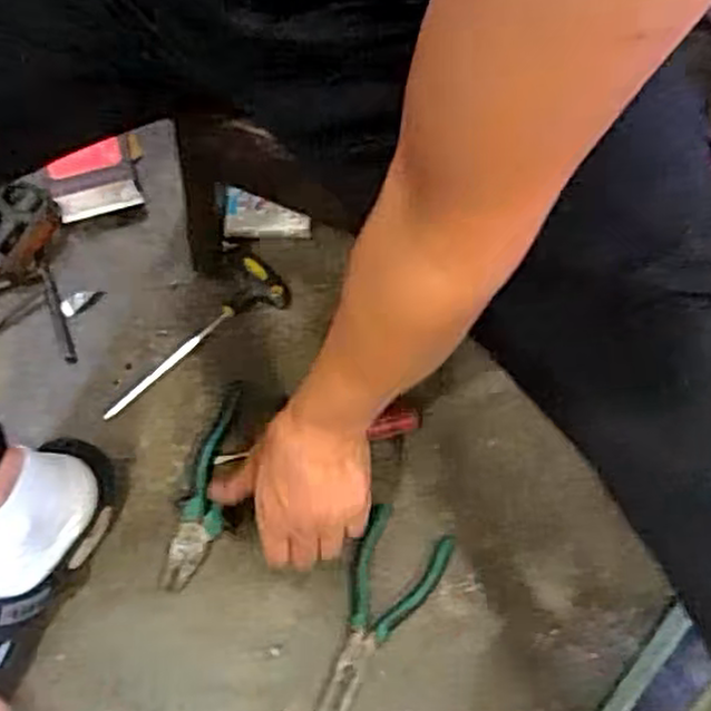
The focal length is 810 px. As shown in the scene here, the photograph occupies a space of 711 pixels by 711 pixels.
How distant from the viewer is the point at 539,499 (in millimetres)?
737

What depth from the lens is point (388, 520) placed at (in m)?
0.716

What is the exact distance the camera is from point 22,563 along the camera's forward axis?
0.597 metres

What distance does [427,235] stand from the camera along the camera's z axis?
36.9 centimetres

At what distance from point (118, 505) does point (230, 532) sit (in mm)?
104

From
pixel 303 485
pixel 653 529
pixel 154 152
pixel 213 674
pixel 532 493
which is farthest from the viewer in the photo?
pixel 154 152

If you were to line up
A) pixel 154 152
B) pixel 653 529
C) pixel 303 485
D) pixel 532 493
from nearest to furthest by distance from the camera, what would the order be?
pixel 653 529 < pixel 303 485 < pixel 532 493 < pixel 154 152

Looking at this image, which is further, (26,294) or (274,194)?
(26,294)

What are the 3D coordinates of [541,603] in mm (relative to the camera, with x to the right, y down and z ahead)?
(164, 219, 709)

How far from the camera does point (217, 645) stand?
674 mm

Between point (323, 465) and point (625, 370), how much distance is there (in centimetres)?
23.2

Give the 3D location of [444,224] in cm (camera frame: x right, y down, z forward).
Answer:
(3.8, -5.6, 35.6)

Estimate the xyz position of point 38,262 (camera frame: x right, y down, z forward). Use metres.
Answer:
(-0.312, -0.091, 0.798)

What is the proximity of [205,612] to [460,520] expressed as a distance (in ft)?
0.786

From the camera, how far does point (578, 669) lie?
2.250ft

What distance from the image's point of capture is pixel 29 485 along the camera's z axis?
59.8cm

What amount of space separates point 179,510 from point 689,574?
43.1 cm

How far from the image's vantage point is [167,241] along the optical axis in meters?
0.815

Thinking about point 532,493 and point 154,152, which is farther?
point 154,152

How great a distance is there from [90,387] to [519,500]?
41.2cm

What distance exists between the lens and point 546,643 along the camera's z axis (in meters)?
0.695

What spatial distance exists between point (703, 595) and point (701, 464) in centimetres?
8.0

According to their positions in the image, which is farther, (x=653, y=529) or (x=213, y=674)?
(x=213, y=674)
